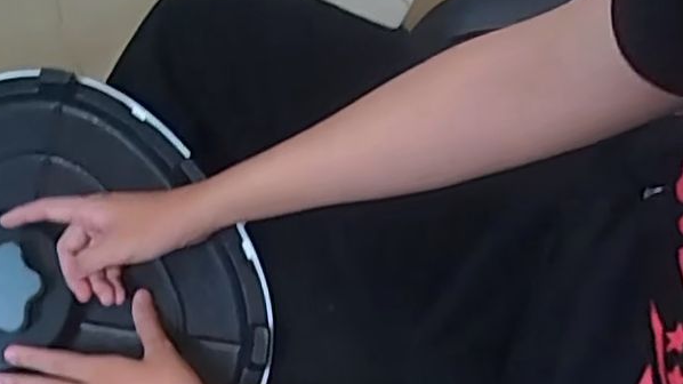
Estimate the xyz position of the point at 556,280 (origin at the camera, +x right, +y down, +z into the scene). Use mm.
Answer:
(127, 55, 494)

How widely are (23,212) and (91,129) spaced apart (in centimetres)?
10.7

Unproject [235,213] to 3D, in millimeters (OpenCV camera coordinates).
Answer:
(-82, 16, 547)

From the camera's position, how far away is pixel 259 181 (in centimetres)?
53.3

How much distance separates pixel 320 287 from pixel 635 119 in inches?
10.01

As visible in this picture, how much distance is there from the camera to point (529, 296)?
0.500m

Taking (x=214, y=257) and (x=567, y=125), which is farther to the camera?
(x=214, y=257)

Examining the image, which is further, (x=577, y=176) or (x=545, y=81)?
(x=577, y=176)

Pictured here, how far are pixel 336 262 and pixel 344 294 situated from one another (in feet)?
0.085

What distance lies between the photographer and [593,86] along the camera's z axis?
0.442 meters

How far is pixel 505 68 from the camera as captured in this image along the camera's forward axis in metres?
0.453

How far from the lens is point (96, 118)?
624 millimetres

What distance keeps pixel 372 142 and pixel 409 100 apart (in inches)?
1.44

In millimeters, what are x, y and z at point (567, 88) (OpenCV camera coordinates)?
(119, -57, 447)

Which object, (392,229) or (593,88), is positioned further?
(392,229)

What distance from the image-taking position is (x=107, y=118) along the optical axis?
24.59 inches

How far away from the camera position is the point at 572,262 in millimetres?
493

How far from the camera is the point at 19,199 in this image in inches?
23.68

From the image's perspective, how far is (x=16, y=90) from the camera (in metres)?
0.610

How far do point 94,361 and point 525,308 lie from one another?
31.2 cm

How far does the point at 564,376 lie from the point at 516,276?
0.268ft

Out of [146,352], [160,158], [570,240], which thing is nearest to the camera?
[570,240]

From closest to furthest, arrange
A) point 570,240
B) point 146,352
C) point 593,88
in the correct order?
1. point 593,88
2. point 570,240
3. point 146,352
